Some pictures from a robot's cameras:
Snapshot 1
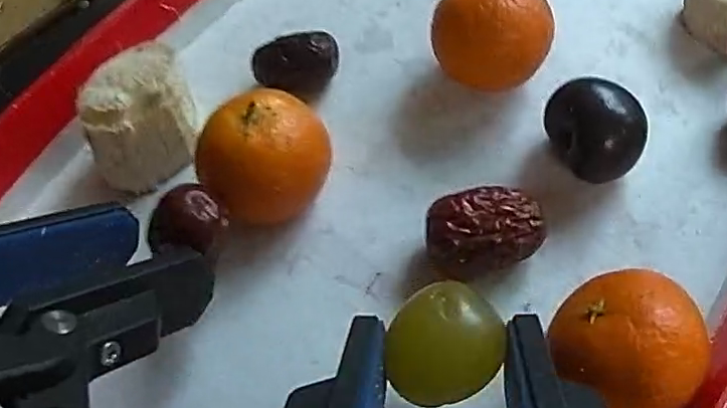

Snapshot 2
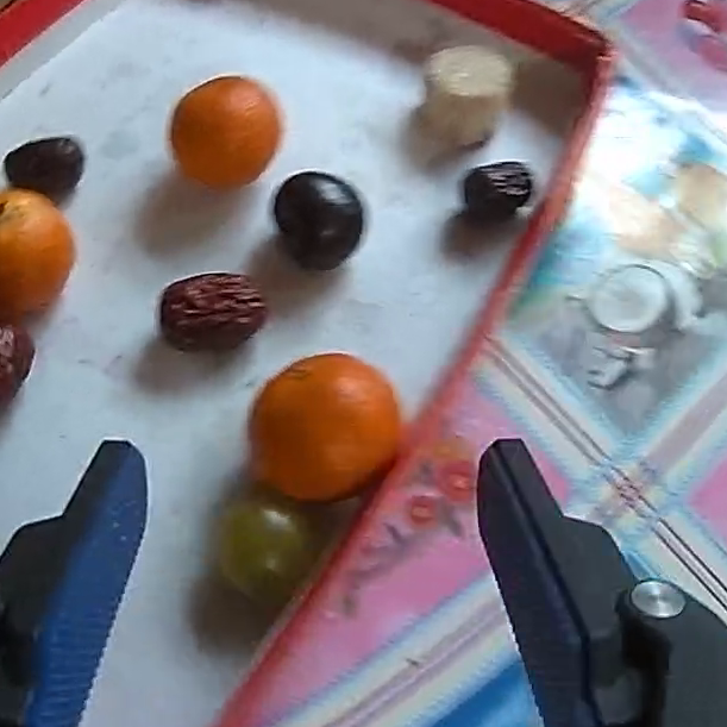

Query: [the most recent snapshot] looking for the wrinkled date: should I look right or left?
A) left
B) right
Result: A
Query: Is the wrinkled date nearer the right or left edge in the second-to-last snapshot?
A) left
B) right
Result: B
